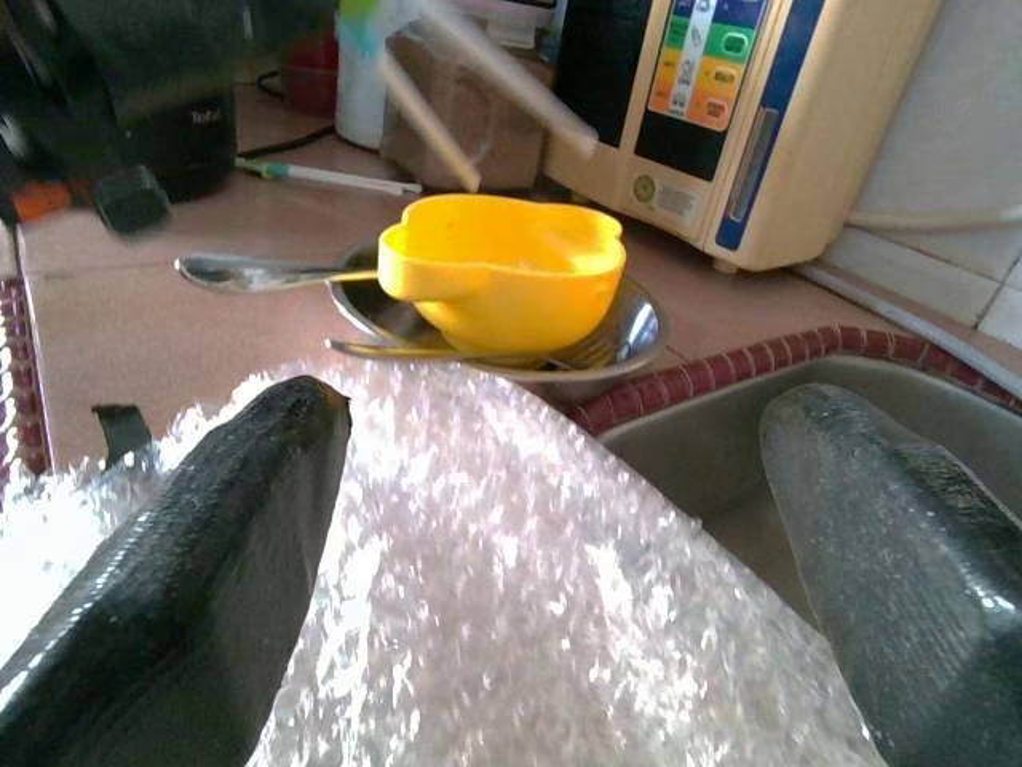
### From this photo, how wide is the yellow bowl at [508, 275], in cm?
10.4 cm

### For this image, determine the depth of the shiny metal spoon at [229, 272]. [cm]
26.2 cm

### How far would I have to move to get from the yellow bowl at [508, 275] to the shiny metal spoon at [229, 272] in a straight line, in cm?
11.5 cm

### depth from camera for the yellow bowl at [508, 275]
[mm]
260 mm

